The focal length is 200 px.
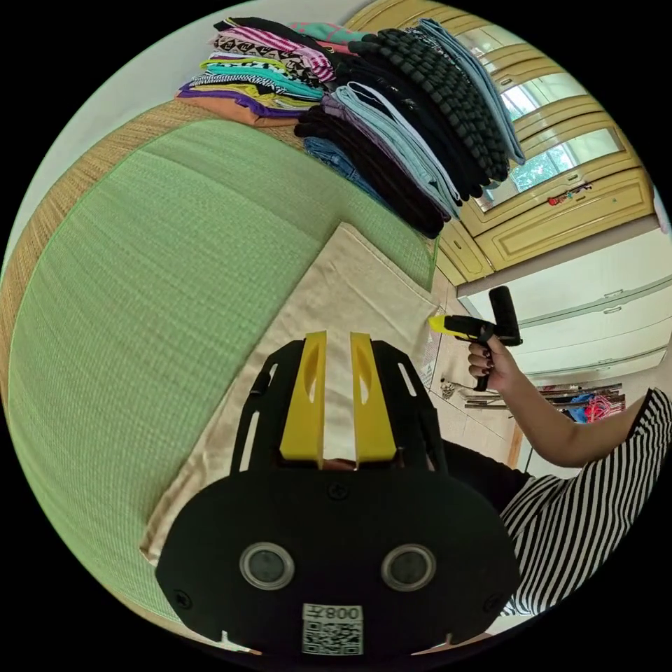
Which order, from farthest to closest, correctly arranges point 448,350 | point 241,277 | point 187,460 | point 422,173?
1. point 448,350
2. point 422,173
3. point 241,277
4. point 187,460

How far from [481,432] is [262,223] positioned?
7.969ft

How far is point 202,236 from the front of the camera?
22.3cm

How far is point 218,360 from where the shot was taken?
0.702 ft

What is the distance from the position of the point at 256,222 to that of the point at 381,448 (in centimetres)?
33.8

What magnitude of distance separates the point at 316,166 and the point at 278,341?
1.335ft

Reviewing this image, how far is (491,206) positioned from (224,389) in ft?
5.313

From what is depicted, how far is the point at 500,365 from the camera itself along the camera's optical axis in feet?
0.939

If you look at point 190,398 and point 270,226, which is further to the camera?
point 270,226

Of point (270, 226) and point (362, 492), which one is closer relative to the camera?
point (362, 492)

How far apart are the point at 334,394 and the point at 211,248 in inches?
10.79

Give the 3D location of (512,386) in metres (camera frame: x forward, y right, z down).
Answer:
(0.282, 0.321, 0.084)

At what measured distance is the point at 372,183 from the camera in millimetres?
380

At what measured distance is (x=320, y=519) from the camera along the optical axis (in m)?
0.040

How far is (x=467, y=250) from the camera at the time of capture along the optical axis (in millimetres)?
1291

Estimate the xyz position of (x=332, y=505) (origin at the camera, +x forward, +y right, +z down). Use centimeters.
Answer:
(4.3, -0.2, 4.5)

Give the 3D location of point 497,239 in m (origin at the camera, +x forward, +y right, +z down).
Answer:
(1.064, 1.155, -0.760)

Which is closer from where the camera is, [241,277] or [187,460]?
[187,460]

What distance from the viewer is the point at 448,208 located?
38.9cm

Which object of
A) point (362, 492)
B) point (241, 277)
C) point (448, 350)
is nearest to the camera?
point (362, 492)

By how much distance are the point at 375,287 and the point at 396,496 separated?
334 millimetres

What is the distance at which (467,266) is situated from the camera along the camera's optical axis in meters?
1.415

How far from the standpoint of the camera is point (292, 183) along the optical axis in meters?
0.307
